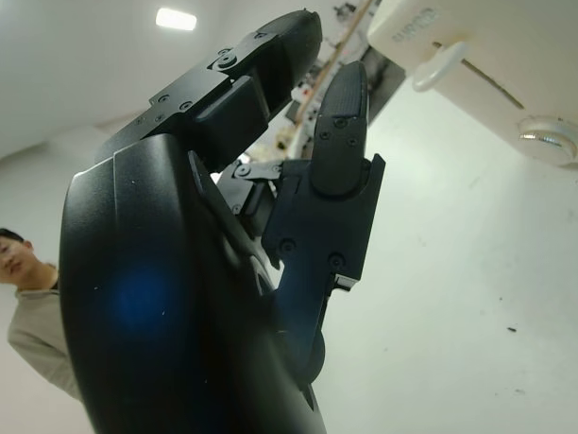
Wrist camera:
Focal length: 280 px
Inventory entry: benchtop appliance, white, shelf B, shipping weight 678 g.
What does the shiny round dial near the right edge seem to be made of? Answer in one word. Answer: Metal
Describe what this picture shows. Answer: A black robotic hand reaches over a white surface near a cream-white appliance, with a person standing at the left.
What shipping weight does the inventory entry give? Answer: The shipping weight listed is 678 g.
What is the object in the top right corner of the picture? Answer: It looks like a cream-white toaster.
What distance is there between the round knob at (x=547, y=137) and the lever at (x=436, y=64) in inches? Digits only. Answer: 3.0
